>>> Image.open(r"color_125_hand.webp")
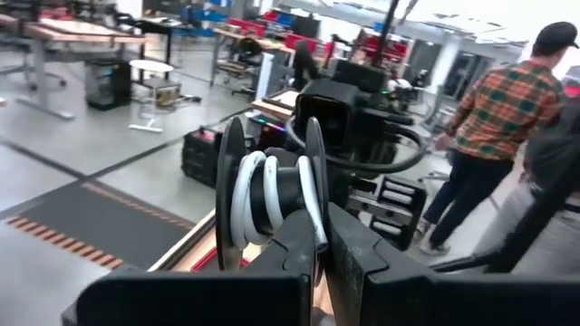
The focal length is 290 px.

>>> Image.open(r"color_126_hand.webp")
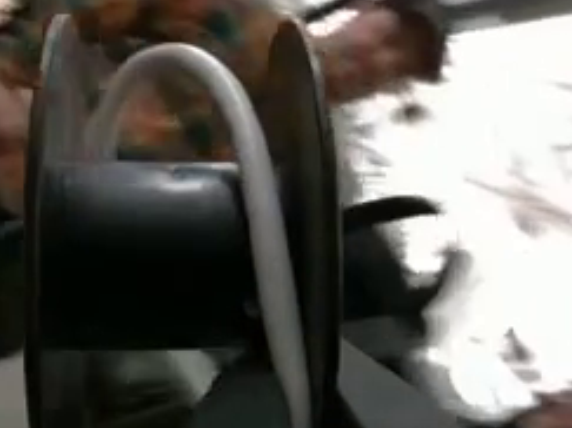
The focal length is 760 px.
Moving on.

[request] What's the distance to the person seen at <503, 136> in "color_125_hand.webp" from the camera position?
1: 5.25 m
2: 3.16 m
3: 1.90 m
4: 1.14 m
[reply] 3: 1.90 m
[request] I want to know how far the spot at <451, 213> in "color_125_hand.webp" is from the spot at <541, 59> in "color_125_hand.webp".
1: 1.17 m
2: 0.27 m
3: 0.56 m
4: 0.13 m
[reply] 1: 1.17 m
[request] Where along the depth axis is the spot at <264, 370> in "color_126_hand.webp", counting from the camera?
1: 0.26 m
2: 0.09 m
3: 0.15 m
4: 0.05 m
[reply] 2: 0.09 m
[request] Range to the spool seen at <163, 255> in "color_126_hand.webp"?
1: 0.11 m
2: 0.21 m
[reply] 1: 0.11 m
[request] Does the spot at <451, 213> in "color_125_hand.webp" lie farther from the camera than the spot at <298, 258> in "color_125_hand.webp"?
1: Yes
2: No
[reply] 1: Yes
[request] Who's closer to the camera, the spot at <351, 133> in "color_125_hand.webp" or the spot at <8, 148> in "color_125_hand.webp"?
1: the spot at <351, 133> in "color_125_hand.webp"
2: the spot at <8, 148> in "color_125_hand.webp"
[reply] 1: the spot at <351, 133> in "color_125_hand.webp"
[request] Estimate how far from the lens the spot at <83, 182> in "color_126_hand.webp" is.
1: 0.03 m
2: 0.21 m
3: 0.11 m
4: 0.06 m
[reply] 3: 0.11 m
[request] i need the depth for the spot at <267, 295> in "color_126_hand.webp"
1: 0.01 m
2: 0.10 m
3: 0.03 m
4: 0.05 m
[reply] 2: 0.10 m
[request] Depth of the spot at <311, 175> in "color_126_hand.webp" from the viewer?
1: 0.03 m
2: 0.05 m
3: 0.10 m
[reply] 3: 0.10 m
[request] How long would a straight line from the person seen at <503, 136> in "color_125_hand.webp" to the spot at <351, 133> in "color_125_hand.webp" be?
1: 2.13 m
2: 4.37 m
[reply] 1: 2.13 m
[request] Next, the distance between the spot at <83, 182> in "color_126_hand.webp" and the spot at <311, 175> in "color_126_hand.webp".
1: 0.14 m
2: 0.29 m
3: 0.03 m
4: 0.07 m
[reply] 3: 0.03 m
